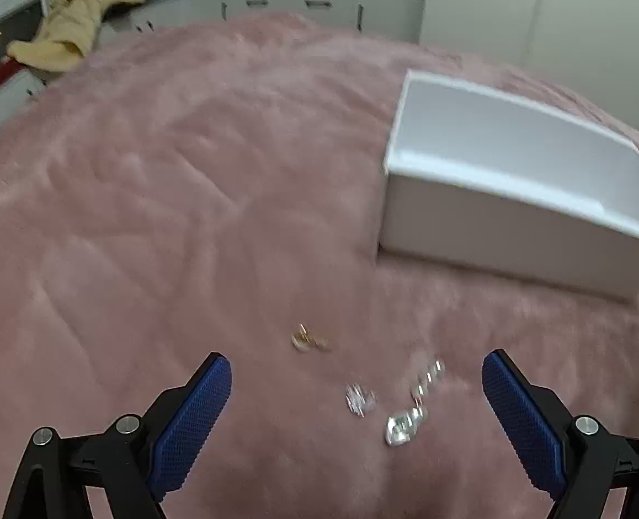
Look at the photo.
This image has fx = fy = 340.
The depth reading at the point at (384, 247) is twenty-nine centimetres.
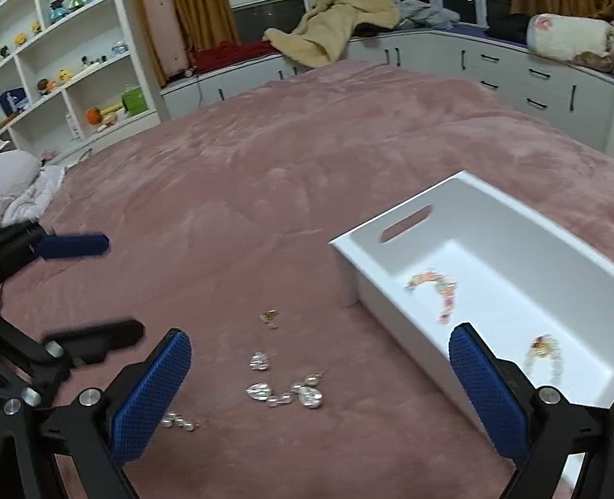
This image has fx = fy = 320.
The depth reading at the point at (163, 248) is forty-nine centimetres.
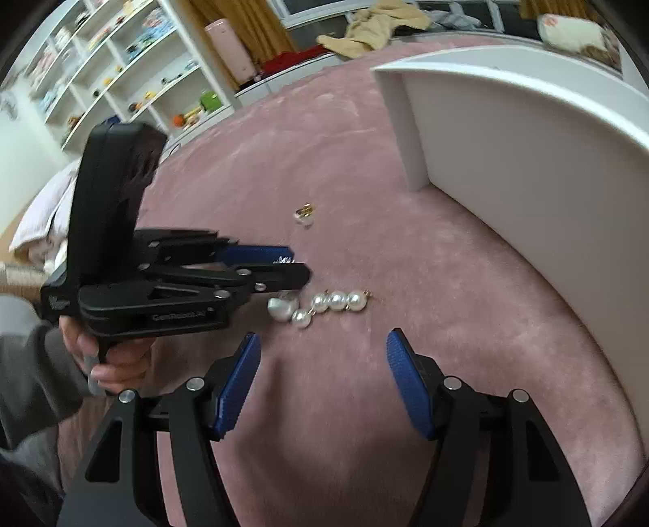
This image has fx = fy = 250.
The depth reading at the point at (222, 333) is seventeen centimetres.
